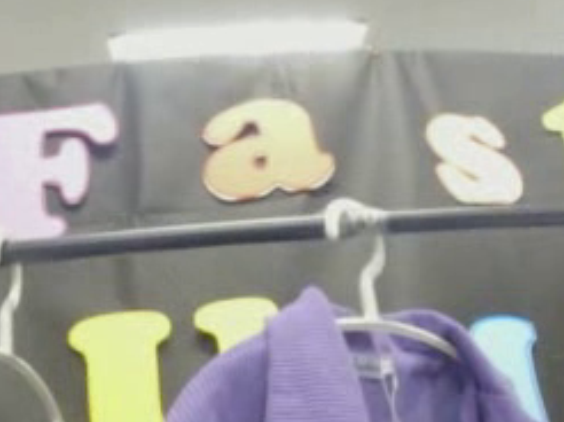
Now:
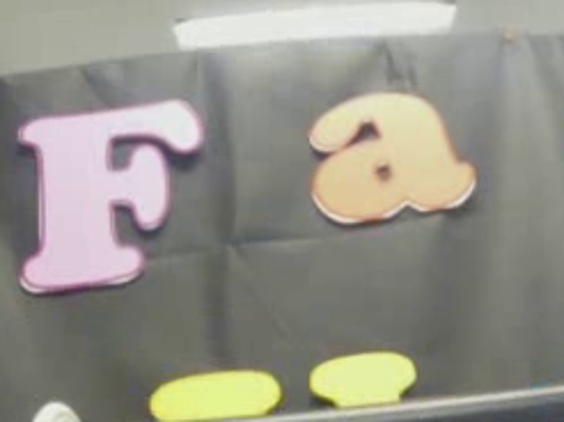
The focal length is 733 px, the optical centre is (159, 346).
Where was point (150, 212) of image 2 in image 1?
[73, 190]
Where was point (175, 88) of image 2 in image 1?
[98, 93]
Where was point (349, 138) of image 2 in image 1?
[235, 134]
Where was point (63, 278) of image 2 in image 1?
[2, 240]
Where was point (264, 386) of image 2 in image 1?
[158, 322]
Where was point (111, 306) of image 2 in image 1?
[40, 263]
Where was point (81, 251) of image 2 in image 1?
[18, 219]
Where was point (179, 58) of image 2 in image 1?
[104, 69]
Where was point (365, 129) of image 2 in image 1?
[248, 127]
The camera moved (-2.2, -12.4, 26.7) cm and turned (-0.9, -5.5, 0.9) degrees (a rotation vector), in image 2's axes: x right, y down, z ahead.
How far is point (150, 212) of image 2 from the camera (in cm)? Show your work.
In image 1: (73, 190)
Lens distortion: too large to triangulate
Estimated depth ≈ 105.0 cm
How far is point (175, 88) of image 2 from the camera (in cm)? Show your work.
In image 1: (98, 93)
Lens distortion: too large to triangulate
Estimated depth ≈ 114.0 cm
